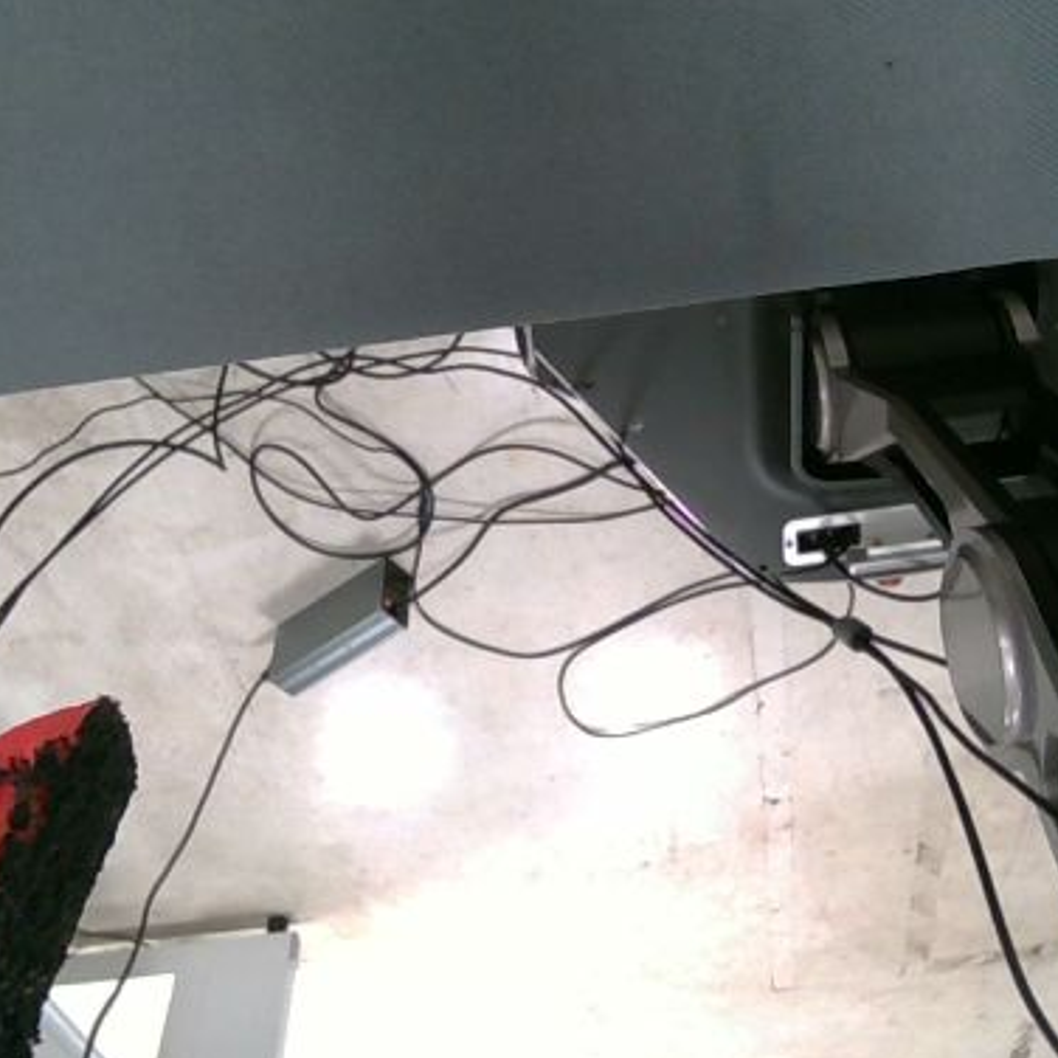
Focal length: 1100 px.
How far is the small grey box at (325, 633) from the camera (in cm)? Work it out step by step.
True span ≈ 22.0 cm
Edge pixels: (271, 667), (410, 582)
Span in the image = √((410 − 271)² + (667 − 582)²) = 163 px
Distance = focal length × true span ÷ span in the image = 1100 × 22.0 ÷ 163 = 148.5 cm
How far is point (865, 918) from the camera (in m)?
2.083
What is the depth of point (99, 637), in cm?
149.4
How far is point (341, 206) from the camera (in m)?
0.201
